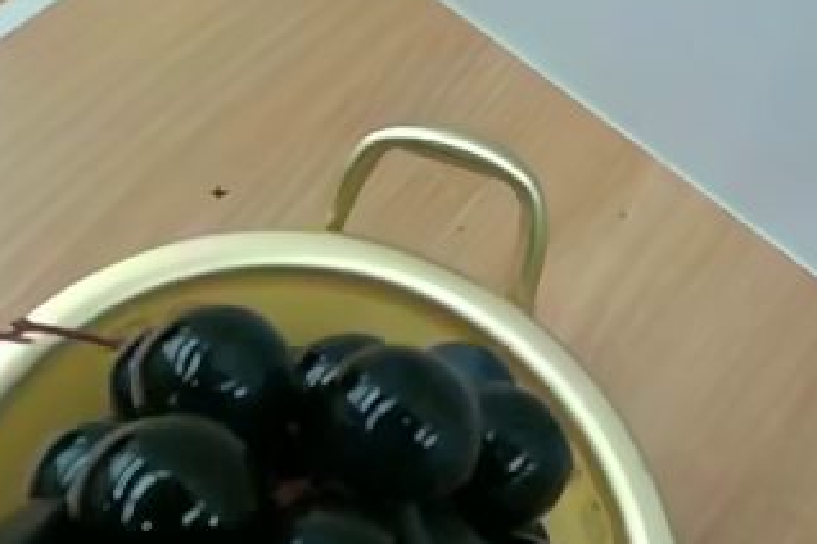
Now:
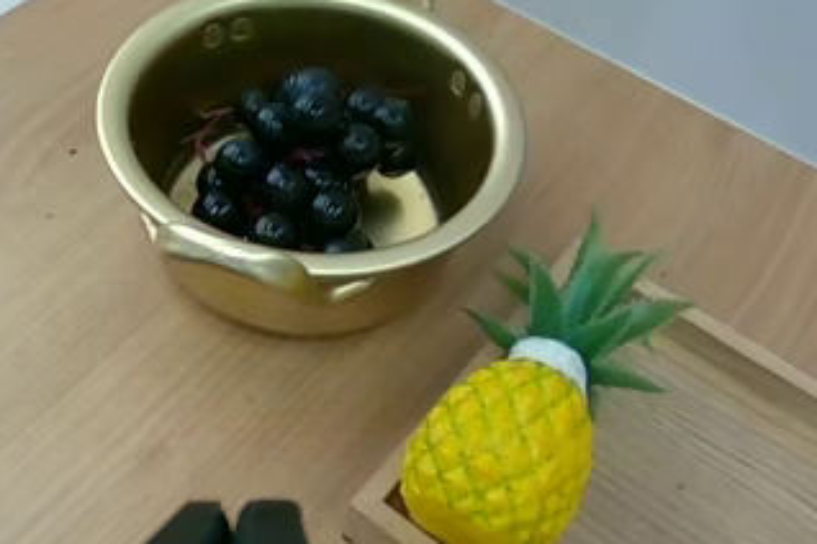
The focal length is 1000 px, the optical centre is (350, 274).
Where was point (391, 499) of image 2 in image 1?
out of view
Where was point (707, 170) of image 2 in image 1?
out of view
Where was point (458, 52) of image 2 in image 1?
[576, 419]
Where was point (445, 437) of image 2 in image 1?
out of view
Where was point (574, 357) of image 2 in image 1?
out of view
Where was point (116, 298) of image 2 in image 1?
out of view
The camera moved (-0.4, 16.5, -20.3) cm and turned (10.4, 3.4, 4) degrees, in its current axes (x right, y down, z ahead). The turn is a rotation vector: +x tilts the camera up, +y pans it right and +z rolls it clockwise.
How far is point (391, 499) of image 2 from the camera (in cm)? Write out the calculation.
Same point in image 1: out of view, so can't triangulate
Estimated depth ≈ 34.6 cm
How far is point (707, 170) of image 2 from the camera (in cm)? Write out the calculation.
Same point in image 1: out of view, so can't triangulate
Estimated depth ≈ 49.2 cm
